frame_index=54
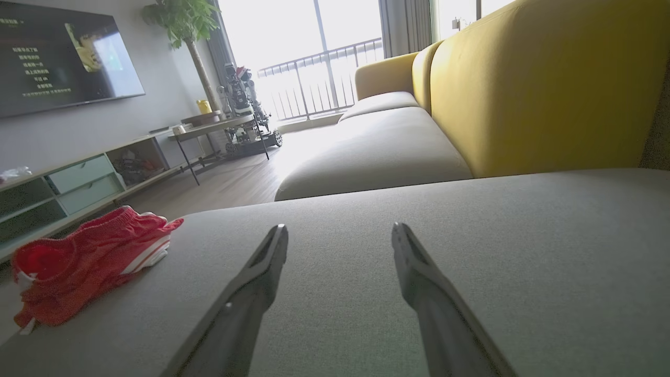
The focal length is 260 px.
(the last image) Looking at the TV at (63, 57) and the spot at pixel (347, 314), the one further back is the TV at (63, 57).
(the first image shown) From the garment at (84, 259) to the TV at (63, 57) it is 273cm.
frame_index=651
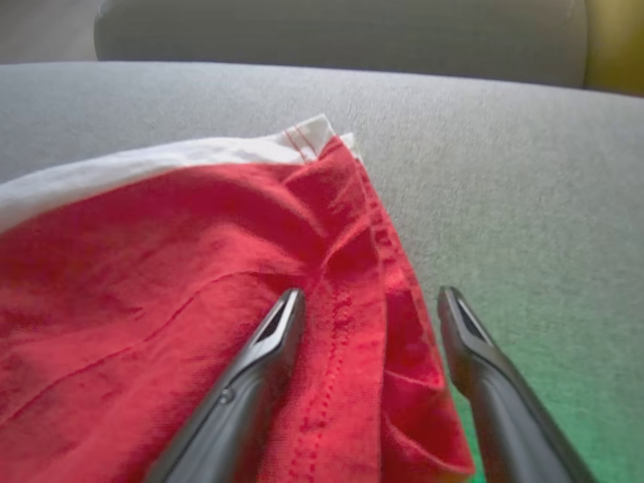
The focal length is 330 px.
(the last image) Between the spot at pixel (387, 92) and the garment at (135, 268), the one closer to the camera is the garment at (135, 268).
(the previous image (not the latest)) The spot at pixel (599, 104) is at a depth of 48cm.
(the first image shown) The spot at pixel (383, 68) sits 269cm from the camera.
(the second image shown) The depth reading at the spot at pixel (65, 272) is 15cm.
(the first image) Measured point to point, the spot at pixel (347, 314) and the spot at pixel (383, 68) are 294cm apart.
